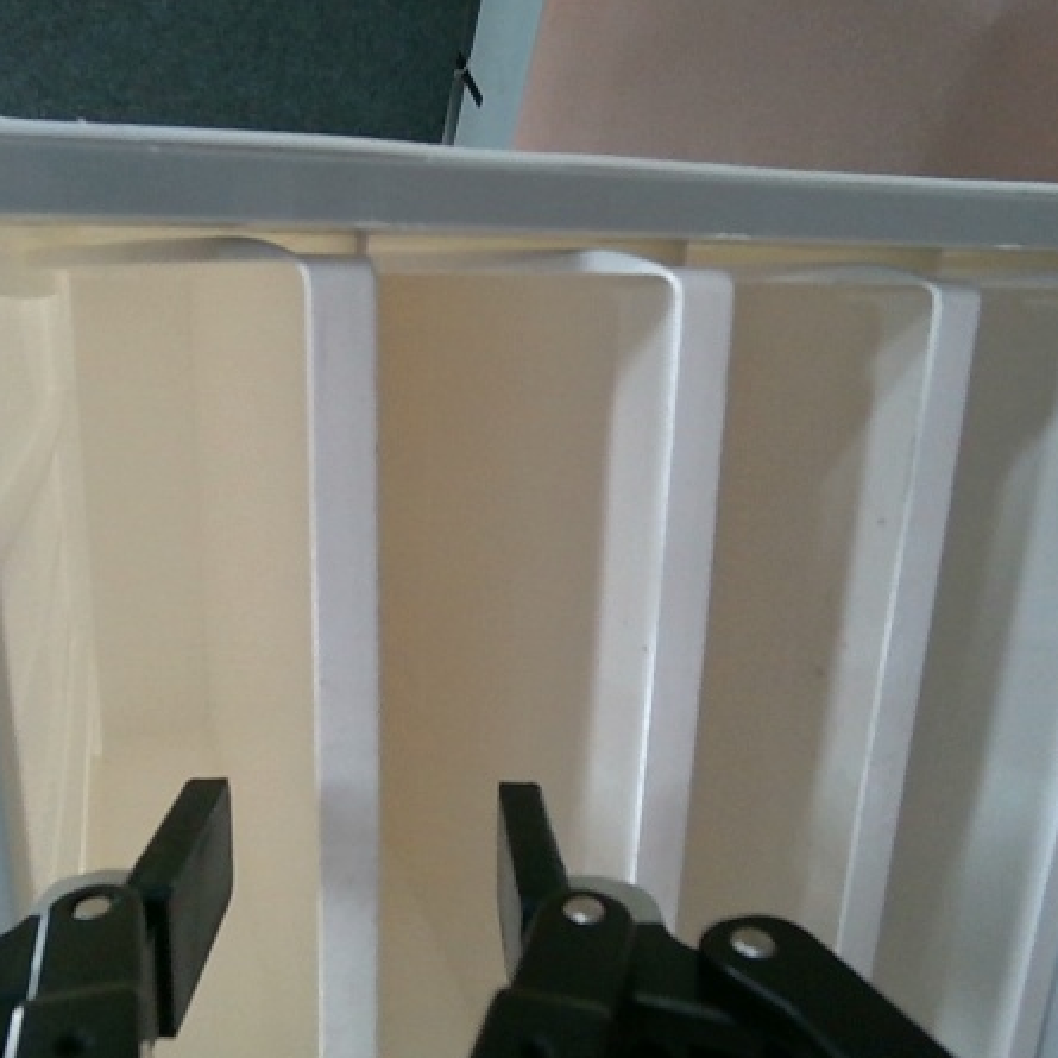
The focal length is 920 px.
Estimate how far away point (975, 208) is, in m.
0.179
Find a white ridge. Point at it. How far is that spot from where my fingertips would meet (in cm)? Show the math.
Where the fingertips would meet: pixel (358, 862), depth ≈ 16.4 cm
White ridge: pixel (343, 526), depth ≈ 15.8 cm
Forward = object depth − fingertip depth = 15.8 − 16.4 = -0.6 cm
Right of the fingertips ≈ -0.2 cm
Down from the fingertips ≈ -6.0 cm
Total distance = √(forward² + right² + down²) = √((-0.6)² + (-0.2)² + (-6.0)²) = 6.0 cm
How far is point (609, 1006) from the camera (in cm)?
9.3
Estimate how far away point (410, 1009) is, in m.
0.222
